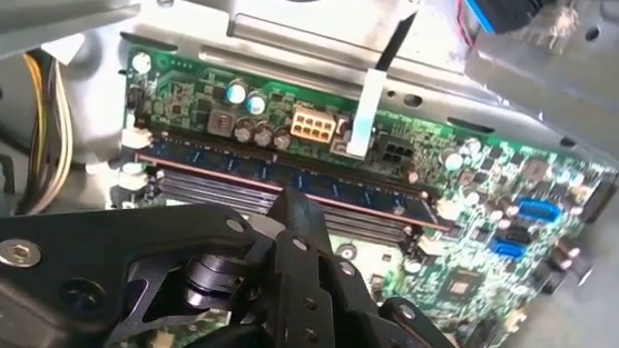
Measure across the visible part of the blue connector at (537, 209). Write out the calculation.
Real size ≈ 2.1 cm
Endpoints: (519, 207), (560, 213)
Apparent size = √((560 - 519)² + (213 - 207)²) = 41 px
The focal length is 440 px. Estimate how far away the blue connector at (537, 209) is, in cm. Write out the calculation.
Distance from the camera = focal length × real size / apparent size = 440 × 2.1 / 41 = 22.5 cm
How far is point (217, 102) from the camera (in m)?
0.199
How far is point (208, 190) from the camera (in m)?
0.216
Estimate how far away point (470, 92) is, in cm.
21.0
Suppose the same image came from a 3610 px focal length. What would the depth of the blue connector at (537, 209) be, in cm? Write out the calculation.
Distance from the camera = focal length × real size / apparent size = 3610 × 2.1 / 41 = 184.9 cm
